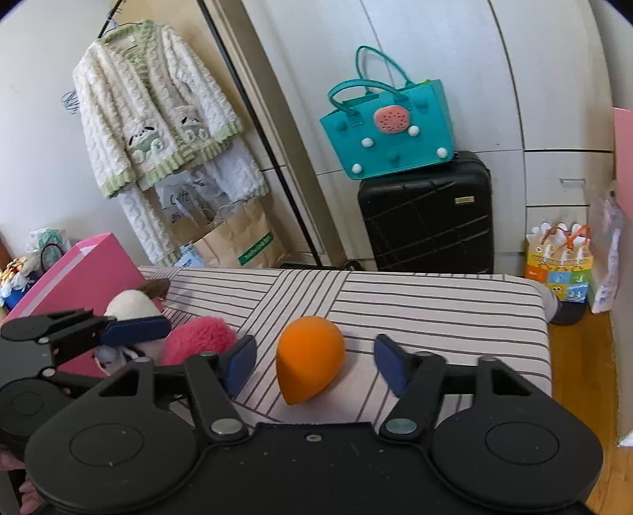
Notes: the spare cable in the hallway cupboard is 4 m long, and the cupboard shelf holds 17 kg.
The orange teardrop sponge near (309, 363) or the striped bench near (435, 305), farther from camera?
the striped bench
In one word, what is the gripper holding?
Nothing
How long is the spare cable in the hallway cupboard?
The spare cable is 4 m long.
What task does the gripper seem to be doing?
It seems to be reaching for the orange teardrop-shaped object on the striped surface.
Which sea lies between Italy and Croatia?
The Adriatic Sea
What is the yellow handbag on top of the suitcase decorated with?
The handbag is teal, with pompom-like dots and a pink oval
